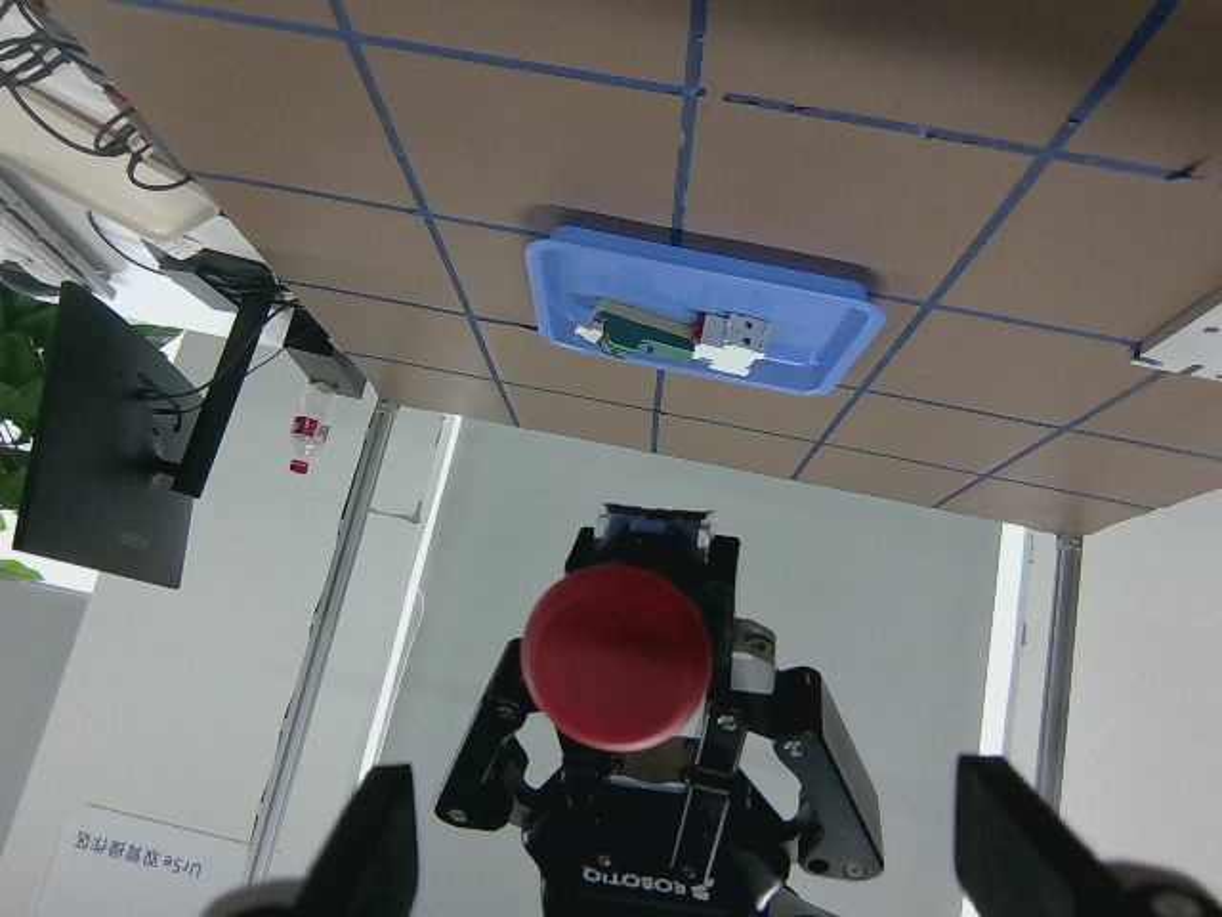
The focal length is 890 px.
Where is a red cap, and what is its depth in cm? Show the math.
Location: (617, 658)
Edge pixels: (549, 590), (683, 724)
Apparent size = √((683 − 549)² + (724 − 590)²) = 190 px
True size ≈ 4.0 cm
Depth = focal length × true size / apparent size = 890 × 4.0 / 190 = 18.7 cm
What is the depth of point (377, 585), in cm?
264.9
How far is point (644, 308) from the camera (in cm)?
94.1
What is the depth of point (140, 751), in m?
2.536
